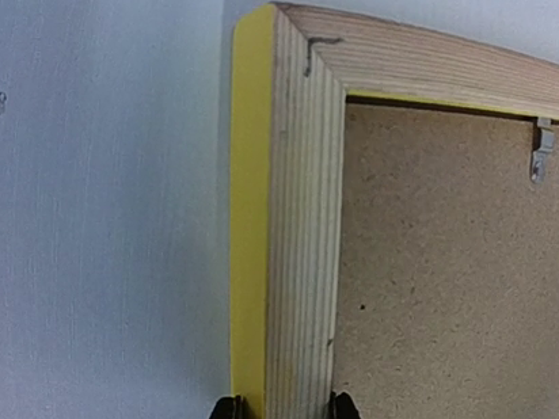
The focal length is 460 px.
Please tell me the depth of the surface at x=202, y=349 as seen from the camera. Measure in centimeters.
Depth: 9.7 centimeters.
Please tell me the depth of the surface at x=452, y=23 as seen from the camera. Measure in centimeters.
Depth: 11.2 centimeters.
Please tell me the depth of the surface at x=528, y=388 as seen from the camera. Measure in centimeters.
Depth: 14.1 centimeters.
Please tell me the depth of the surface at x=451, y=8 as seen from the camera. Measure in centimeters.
Depth: 11.2 centimeters.
